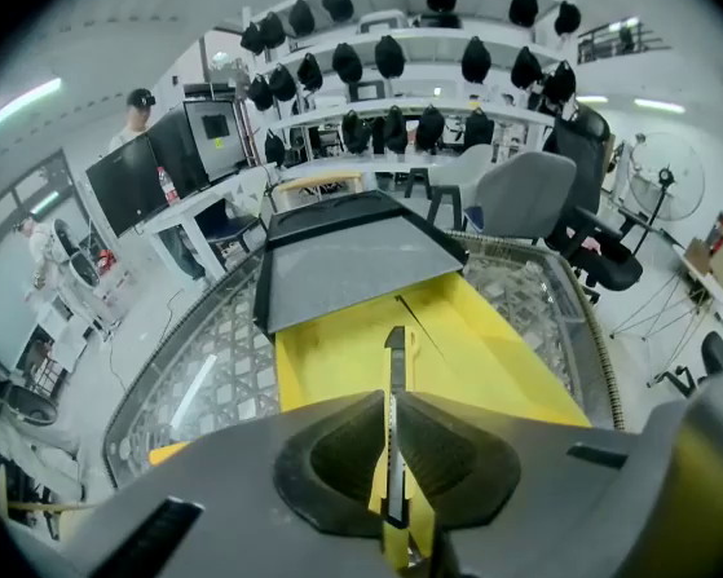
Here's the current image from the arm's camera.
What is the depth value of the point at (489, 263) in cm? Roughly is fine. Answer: 29cm
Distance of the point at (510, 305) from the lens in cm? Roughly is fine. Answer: 23cm
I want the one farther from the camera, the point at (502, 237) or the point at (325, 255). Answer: The point at (502, 237)
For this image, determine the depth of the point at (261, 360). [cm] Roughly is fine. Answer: 22cm
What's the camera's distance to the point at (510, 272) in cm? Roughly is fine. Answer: 27cm
